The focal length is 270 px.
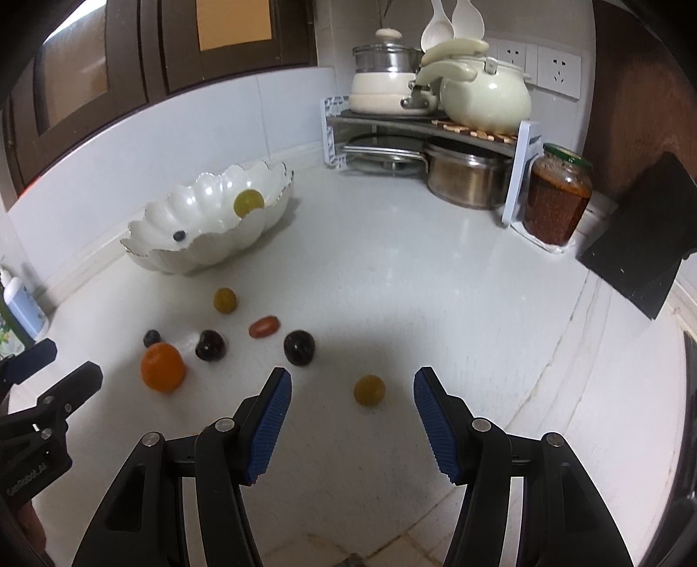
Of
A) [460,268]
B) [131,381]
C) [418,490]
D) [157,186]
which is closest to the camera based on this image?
[418,490]

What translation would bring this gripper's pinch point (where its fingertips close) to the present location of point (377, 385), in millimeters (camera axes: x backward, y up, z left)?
(-54, -24, -17)

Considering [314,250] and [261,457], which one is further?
[314,250]

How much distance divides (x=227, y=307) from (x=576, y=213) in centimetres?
46.6

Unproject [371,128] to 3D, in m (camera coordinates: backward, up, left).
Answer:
(-0.567, 0.422, -0.047)

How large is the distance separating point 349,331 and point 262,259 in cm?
16.3

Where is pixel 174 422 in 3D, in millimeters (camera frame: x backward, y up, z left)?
(-176, -105, 152)

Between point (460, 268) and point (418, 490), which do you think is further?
point (460, 268)

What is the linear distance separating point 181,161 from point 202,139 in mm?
58

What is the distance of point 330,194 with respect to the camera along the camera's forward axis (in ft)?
1.49

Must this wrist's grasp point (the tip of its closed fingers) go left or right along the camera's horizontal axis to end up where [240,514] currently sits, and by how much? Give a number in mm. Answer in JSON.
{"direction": "left", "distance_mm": 27}

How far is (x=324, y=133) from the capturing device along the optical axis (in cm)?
48.0

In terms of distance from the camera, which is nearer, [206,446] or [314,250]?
[206,446]

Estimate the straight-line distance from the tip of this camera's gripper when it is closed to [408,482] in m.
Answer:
0.09

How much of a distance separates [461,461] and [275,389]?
0.07 metres

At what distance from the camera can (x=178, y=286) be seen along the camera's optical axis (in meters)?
0.30

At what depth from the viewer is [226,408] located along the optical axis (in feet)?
0.62

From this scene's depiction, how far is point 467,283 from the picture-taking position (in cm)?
27.7

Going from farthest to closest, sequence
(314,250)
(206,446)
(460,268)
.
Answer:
(314,250), (460,268), (206,446)

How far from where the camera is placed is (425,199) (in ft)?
1.40

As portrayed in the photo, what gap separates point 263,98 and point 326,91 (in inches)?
6.06

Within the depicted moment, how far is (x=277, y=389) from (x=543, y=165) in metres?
0.41

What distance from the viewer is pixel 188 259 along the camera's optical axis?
26.8cm

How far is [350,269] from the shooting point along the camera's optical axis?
0.30 m

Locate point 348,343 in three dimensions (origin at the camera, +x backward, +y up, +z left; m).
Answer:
(-0.231, -0.038, 0.003)

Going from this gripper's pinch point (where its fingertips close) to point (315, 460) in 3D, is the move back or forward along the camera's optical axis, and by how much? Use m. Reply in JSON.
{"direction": "forward", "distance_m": 0.032}

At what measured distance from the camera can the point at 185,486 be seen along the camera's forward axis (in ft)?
0.45
